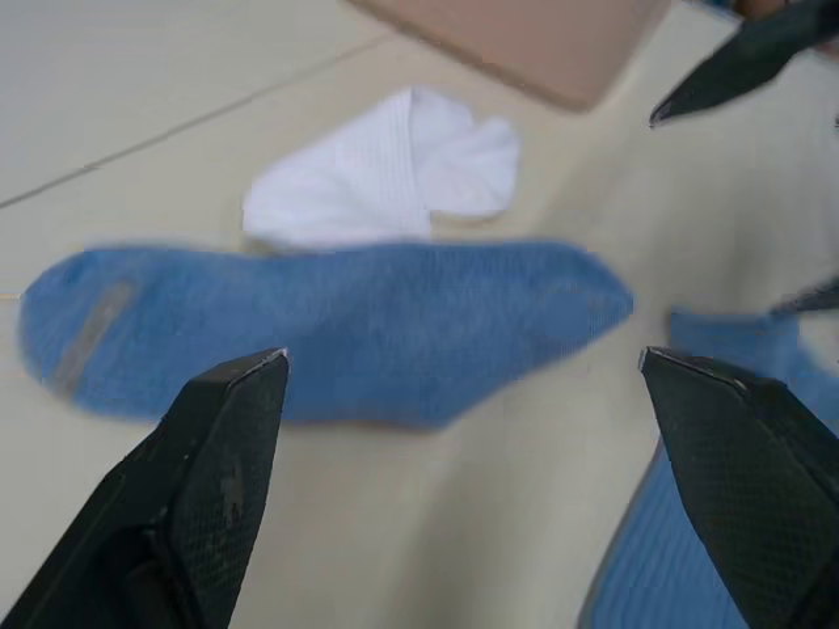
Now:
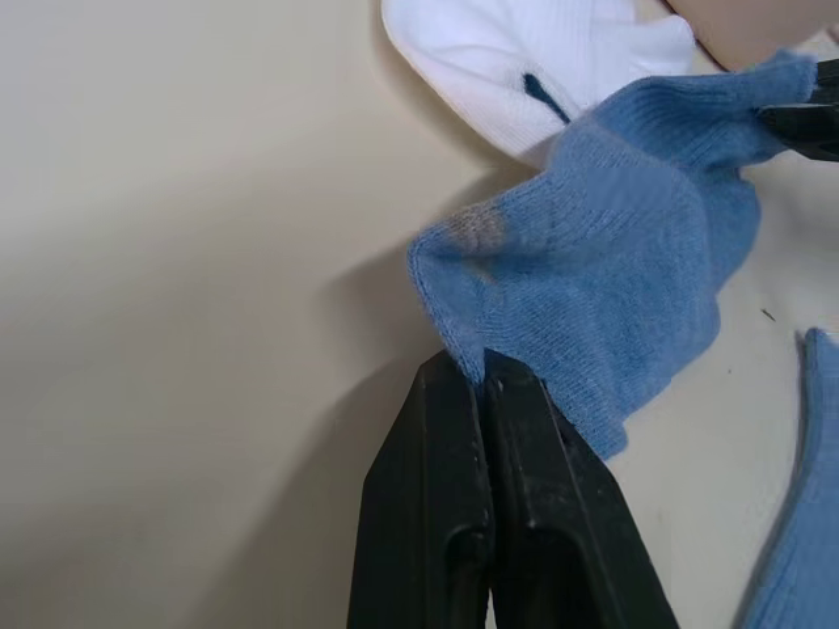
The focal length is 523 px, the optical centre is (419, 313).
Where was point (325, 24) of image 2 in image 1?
[229, 243]
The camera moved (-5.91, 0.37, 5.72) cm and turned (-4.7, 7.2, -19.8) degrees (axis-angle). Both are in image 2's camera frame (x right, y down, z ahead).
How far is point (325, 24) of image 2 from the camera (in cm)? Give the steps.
Match in image 1: (229, 243)
Lens distortion: small
Corrected for the turn = (229, 243) rotated by (4.7, -7.2, 19.8) degrees = (193, 118)
Disparity in x = 193 − 325 = -132 px
Pixels from centre = 193 − 419 = -226 px
Depth = (focal length × move right − pixels from centre × move ahead) ÷ disparity = (523 × (-5.91) − (-226) × 5.72) ÷ (-132) = (-3090.93 − (-1292.72)) ÷ (-132) = -1798.21 ÷ (-132) = 13.6 cm
